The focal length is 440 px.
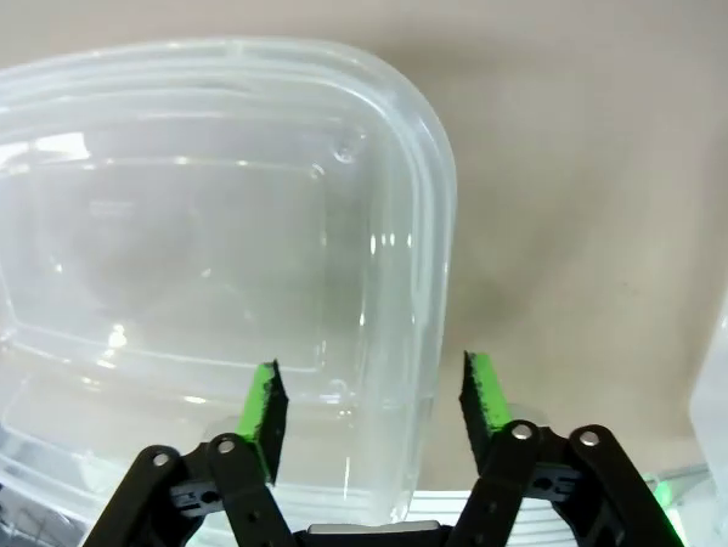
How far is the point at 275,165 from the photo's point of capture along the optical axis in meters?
0.175

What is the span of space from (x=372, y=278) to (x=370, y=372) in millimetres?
50

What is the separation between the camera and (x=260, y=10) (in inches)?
6.61

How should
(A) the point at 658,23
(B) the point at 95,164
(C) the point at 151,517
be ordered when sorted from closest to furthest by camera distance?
(C) the point at 151,517, (A) the point at 658,23, (B) the point at 95,164

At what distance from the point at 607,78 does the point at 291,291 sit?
0.176 meters

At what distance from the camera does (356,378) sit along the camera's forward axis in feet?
0.700

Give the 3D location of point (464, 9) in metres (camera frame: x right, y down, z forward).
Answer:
(0.043, -0.114, 0.163)

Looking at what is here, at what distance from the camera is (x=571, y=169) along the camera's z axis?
183 millimetres

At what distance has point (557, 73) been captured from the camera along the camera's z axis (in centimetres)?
16.9

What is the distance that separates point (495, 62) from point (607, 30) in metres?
0.057

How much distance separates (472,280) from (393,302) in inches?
1.77

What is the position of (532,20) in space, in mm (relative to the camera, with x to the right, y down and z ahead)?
(74, -111, 161)

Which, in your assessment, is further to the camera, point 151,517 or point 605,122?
point 605,122

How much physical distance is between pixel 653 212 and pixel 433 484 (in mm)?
206

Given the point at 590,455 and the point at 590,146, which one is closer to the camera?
the point at 590,455

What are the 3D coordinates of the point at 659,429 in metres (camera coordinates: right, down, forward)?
(0.191, 0.101, 0.228)

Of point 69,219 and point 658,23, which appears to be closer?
point 658,23

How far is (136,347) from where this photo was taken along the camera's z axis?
220 mm

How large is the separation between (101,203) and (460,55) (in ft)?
0.602

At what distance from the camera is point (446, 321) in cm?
21.7

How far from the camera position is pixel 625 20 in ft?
0.501

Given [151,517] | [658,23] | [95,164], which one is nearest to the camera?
[151,517]

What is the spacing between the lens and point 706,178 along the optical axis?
0.171m
